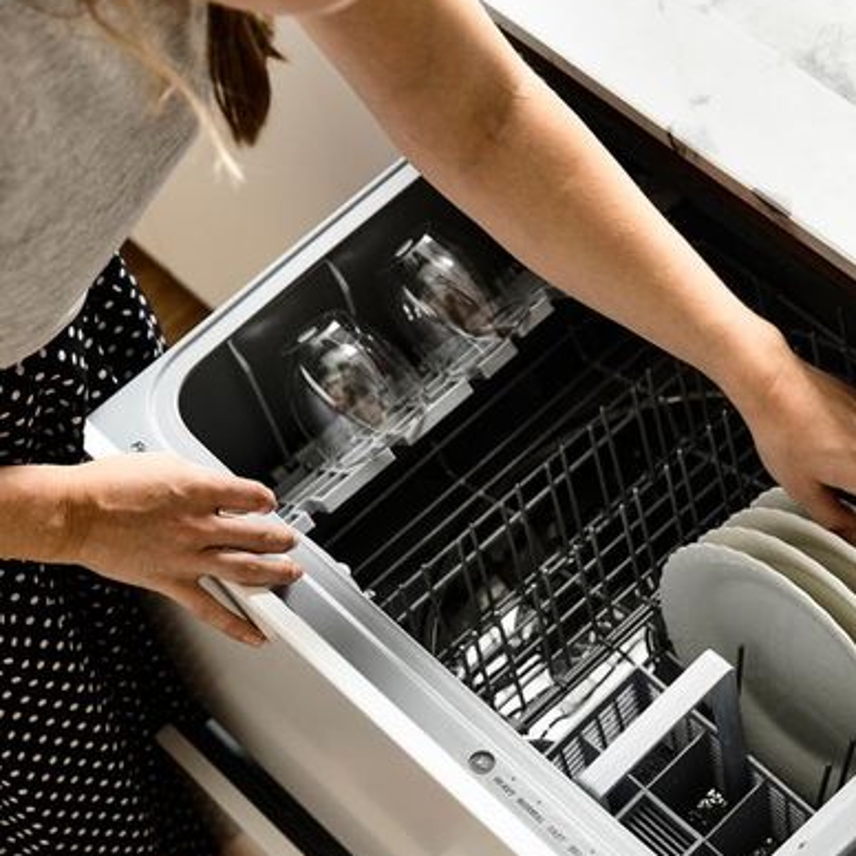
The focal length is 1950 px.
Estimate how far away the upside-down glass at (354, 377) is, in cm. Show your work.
Opposite edges: (304, 328), (387, 439)
Physical size ≈ 8.6 cm
Apparent size = √((387 - 304)² + (439 - 328)²) = 139 px
Depth = focal length × physical size / apparent size = 1950 × 8.6 / 139 = 120.6 cm
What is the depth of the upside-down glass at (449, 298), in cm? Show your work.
Opposite edges: (412, 239), (476, 349)
Physical size ≈ 7.9 cm
Apparent size = √((476 - 412)² + (349 - 239)²) = 127 px
Depth = focal length × physical size / apparent size = 1950 × 7.9 / 127 = 121.3 cm
